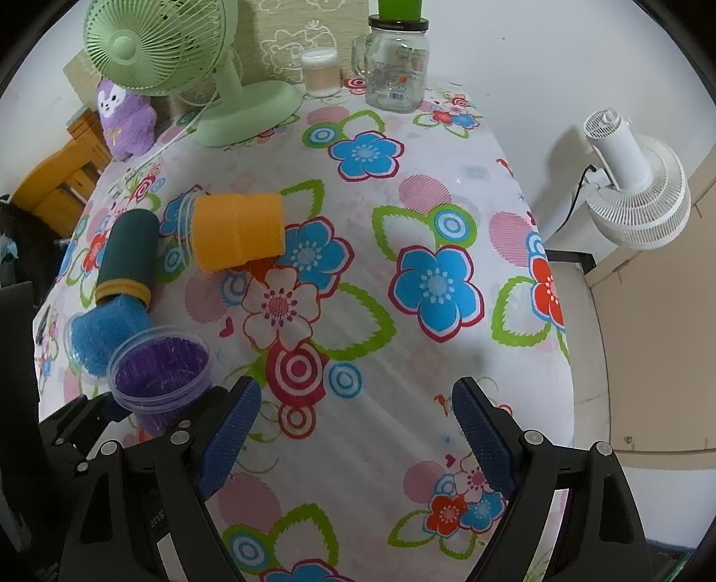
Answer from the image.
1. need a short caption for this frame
Wrist-camera view of a gripper above a floral-covered table with cups and a fan.
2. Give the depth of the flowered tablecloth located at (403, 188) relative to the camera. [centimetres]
25.5 cm
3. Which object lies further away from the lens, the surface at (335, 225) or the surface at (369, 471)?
The surface at (335, 225)
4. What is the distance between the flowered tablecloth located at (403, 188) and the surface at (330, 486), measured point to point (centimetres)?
27.2 cm
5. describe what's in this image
A gripper's two dark jaws reach over a table with a floral cloth, with plastic cups, a blue fuzzy object, a green fan, a glass jar and a purple plush toy on it, and a white fan off to the right.
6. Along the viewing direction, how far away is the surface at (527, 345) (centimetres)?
19.9 cm
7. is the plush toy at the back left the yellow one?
No, the plush toy at the back left is purple.
